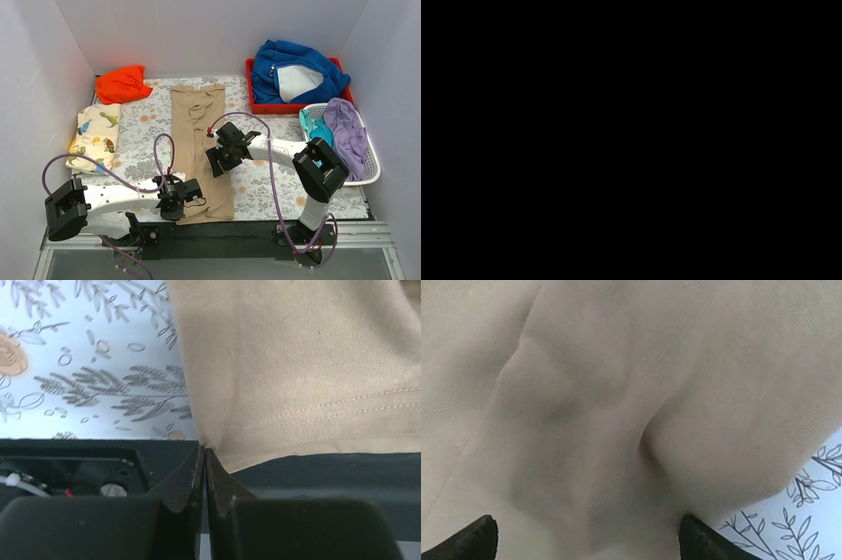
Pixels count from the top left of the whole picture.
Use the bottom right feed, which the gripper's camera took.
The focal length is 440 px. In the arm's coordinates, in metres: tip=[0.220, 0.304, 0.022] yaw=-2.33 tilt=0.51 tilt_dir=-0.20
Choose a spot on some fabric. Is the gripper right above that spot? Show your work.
Fabric: pixel (585, 525)
Going straight down, the gripper lands at: (593, 513)
Offset right in the picture ~ -0.004 m
Offset up in the picture ~ -0.006 m
Picture right, in the arm's axes = (cos(yaw), sin(yaw)) = (cos(-2.33), sin(-2.33)) = (-0.688, -0.725)
Picture up, in the arm's axes = (-sin(yaw), cos(yaw)) = (0.725, -0.688)
Move = offset right * picture right + offset up * picture up = -0.004 * (-0.688, -0.725) + (-0.006) * (0.725, -0.688) = (-0.002, 0.007) m
Target = tip + move = (0.220, 0.304) + (-0.002, 0.007) = (0.218, 0.311) m
Length of the move = sqrt((-0.002)**2 + 0.007**2) = 0.007 m
Lined up (within 0.02 m)? 0.007 < 0.02, so yes
